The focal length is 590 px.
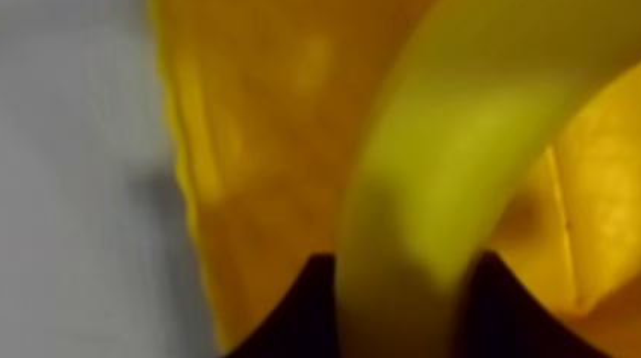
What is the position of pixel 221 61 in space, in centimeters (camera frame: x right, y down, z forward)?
(-3.2, -3.8, 18.4)

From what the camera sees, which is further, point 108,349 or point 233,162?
point 108,349

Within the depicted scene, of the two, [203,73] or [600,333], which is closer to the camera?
[203,73]

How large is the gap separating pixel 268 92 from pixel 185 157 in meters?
0.05

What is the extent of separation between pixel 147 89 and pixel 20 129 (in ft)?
0.34

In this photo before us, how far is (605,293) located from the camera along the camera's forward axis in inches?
8.92

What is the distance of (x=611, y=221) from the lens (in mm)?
223

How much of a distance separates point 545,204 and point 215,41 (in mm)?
146

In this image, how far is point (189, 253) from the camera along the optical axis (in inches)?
11.62

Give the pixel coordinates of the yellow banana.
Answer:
(507, 117)

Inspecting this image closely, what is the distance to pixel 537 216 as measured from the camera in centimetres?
23.1

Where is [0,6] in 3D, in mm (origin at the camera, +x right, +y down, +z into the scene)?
(-210, -108, 325)

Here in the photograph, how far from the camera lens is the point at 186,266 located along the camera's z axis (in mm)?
296

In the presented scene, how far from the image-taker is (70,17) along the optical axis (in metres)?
0.31

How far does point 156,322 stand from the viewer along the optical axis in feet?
1.02

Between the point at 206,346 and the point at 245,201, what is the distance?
0.487ft

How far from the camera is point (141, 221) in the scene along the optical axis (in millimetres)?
304

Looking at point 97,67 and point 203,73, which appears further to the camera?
point 97,67
